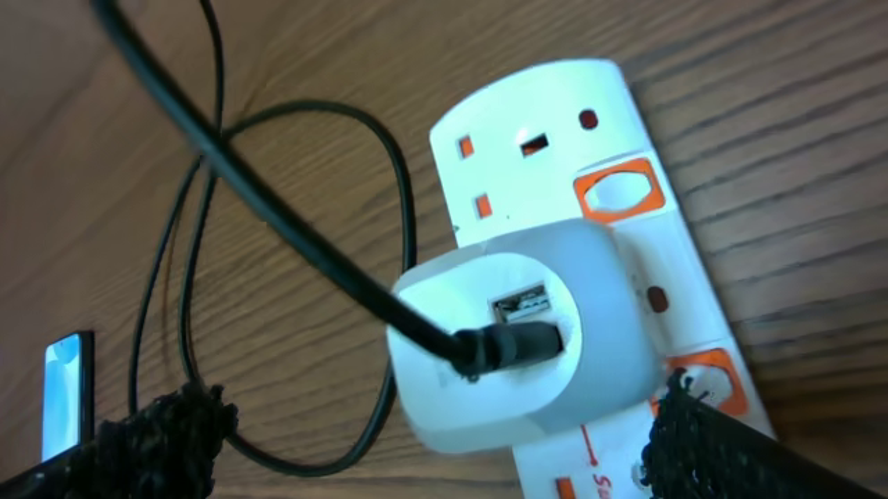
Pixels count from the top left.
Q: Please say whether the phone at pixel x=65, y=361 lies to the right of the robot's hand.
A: No
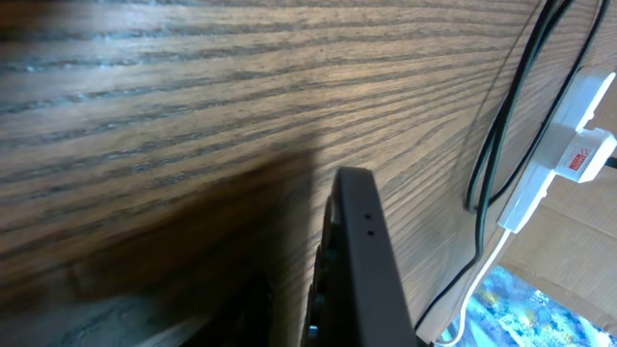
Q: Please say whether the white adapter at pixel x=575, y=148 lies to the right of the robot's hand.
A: Yes
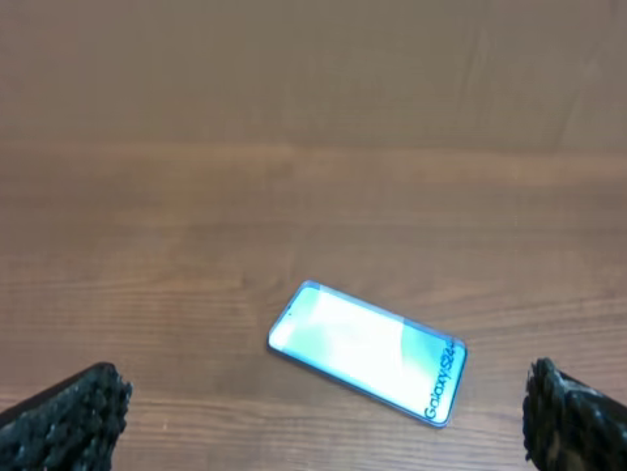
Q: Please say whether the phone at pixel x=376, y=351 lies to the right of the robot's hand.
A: Yes
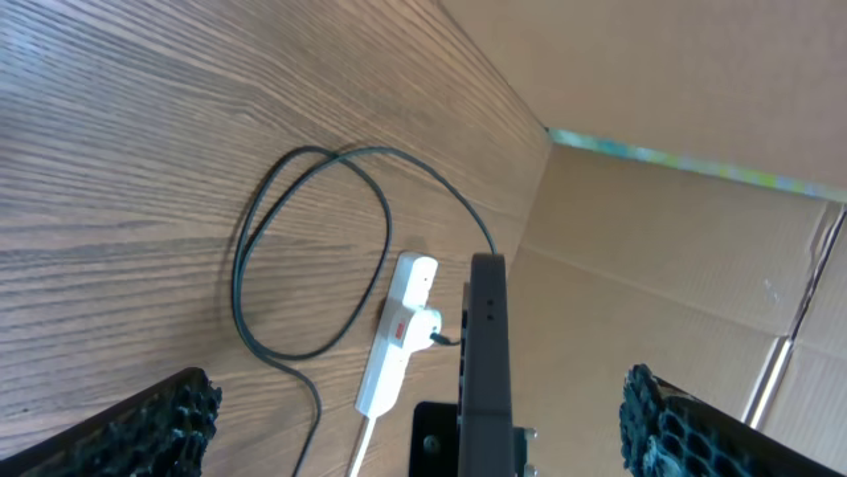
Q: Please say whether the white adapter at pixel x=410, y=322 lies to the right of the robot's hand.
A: No
